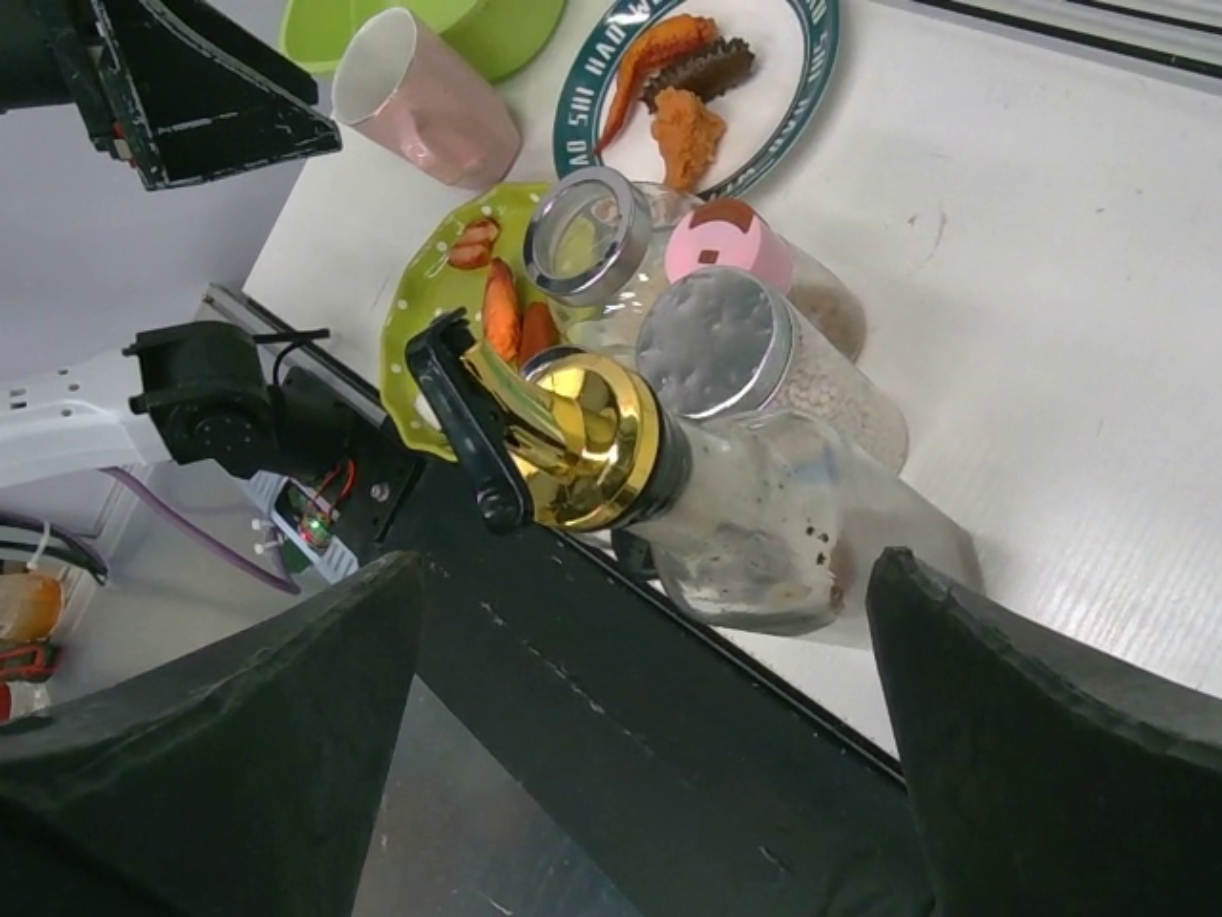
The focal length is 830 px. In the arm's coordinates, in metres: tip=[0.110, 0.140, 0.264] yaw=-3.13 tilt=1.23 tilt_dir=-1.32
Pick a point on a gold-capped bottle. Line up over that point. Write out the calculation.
Gold-capped bottle: pixel (682, 497)
Spot straight below the gripper: (976, 642)
Gap right in the picture ≈ -0.007 m
Gap up in the picture ≈ 0.018 m
Picture right, in the arm's axes = (cos(yaw), sin(yaw)) = (cos(-3.13), sin(-3.13)) = (-1.000, -0.012)
Picture up, in the arm's axes = (-sin(yaw), cos(yaw)) = (0.012, -1.000)
Move = gap right · picture right + gap up · picture up = -0.007 · (-1.000, -0.012) + 0.018 · (0.012, -1.000) = (0.007, -0.018) m
Target = tip + move = (0.110, 0.140) + (0.007, -0.018) = (0.117, 0.122) m
Length of the move = √(0.007² + (-0.018)²) = 0.019 m
Lined up to begin with (within 0.02 m)? 0.019 < 0.02, so yes
